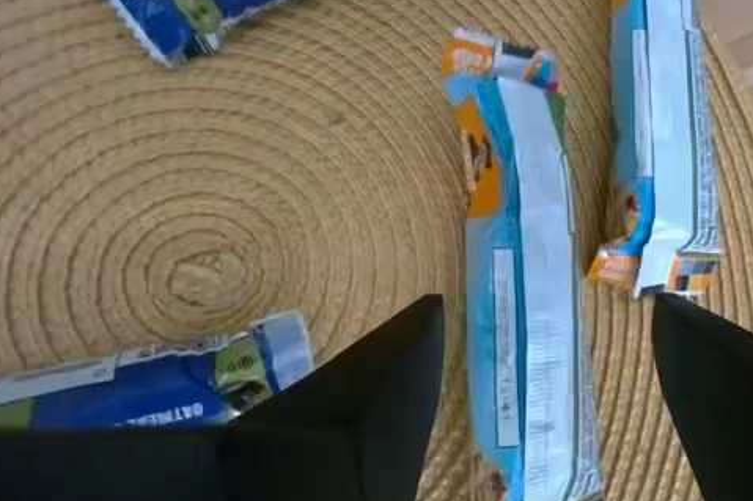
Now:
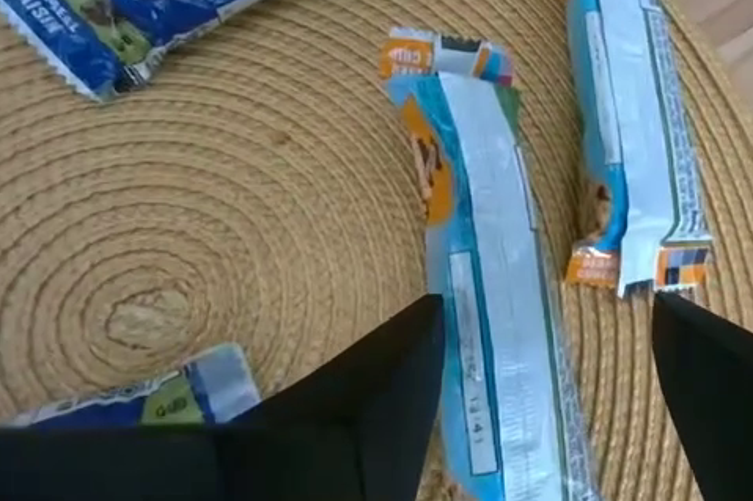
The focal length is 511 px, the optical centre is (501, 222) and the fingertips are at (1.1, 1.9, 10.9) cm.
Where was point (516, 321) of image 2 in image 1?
[548, 312]
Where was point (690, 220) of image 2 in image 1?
[706, 235]
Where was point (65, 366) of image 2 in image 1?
[130, 315]
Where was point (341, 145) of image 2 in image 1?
[392, 130]
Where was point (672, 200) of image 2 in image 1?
[692, 214]
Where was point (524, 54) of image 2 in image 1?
[566, 58]
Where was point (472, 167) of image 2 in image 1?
[522, 170]
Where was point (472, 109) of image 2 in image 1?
[524, 114]
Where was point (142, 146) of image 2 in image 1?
[206, 113]
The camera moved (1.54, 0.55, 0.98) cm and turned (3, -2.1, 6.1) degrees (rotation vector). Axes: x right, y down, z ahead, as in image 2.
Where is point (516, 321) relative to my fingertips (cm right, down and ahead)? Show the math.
In image 1: (548, 312)
Lens distortion: small
Without the rotation = (548, 312) rotated by (-3, 2.1, -6.1) degrees = (578, 334)
Parallax in x = 578 - 516 = 62 px
Pixels from centre = 578 - 501 = 77 px
Depth = (focal length * move right - pixels from centre * move ahead) / parallax = (511 * 1.54 - 77 * 0.98) / 62 = (786.94 - 75.46) / 62 = 711.48 / 62 = 11.5 cm
Right of the camera = (x - centre x) * depth / focal length = (516 - 501) * 11.5 / 511 = 0.3 cm
Down from the camera = (y - centre y) * depth / focal length = (321 - 222) * 11.5 / 511 = 2.2 cm
Offset = (right, down, depth) - fingertips = (0.3, 2.2, 11.5) - (1.1, 1.9, 10.9) = (-0.8, 0.3, 0.6) cm
Between the fingers? yes
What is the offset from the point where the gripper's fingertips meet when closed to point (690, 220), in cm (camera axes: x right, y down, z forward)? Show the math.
In image 1: (706, 235)
Lens distortion: small
Without the rotation = (706, 235) rotated by (-3, 2.1, -6.1) degrees = (730, 239)
Parallax in x = 730 - 690 = 40 px
Pixels from centre = 730 - 501 = 229 px
Depth = (focal length * move right - pixels from centre * move ahead) / parallax = (511 * 1.54 - 229 * 0.98) / 40 = (786.94 - 224.42) / 40 = 562.52 / 40 = 14.1 cm
Right of the camera = (x - centre x) * depth / focal length = (690 - 501) * 14.1 / 511 = 5.2 cm
Down from the camera = (y - centre y) * depth / focal length = (220 - 222) * 14.1 / 511 = -0.1 cm
Offset = (right, down, depth) - fingertips = (5.2, -0.1, 14.1) - (1.1, 1.9, 10.9) = (4.1, -2.0, 3.2) cm
Between the fingers? no
